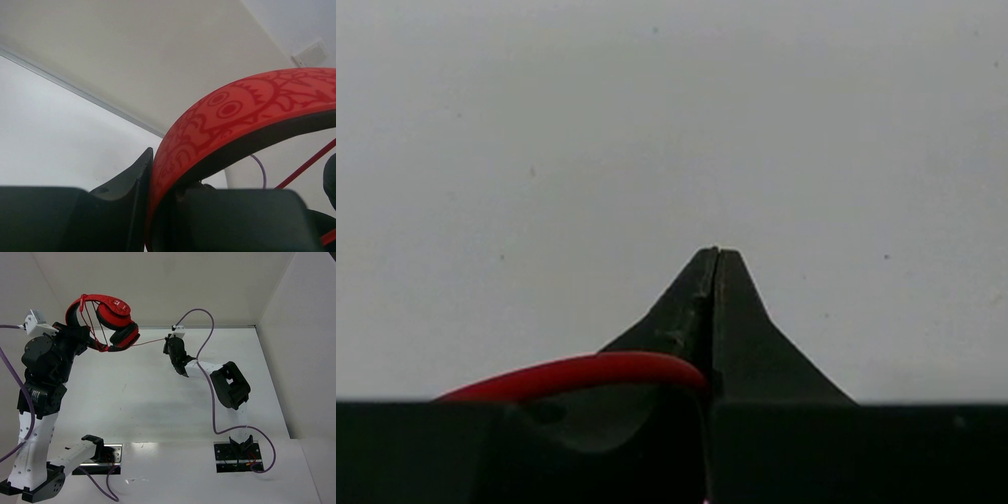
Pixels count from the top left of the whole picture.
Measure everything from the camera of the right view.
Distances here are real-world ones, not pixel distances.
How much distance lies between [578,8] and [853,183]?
6.23 inches

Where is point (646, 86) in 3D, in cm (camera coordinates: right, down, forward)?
(-1.0, -7.0, 33.3)

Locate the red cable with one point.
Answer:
(579, 377)

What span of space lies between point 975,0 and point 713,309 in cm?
23.9

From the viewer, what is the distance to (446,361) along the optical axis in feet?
1.042

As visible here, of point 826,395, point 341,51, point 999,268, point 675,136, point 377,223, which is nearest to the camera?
point 826,395

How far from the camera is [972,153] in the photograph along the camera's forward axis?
0.903ft

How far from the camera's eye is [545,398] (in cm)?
8.5

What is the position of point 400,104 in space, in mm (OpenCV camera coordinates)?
(-125, -69, 374)

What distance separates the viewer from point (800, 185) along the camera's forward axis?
0.293 meters

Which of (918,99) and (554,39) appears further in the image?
(554,39)

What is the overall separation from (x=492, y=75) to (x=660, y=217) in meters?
0.115

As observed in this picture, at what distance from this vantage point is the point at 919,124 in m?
0.286

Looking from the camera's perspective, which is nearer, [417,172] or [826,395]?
[826,395]

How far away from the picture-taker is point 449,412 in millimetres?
36

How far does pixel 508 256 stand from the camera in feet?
1.066

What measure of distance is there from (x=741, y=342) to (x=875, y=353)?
17.5 cm

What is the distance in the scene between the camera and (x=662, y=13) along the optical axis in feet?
1.128
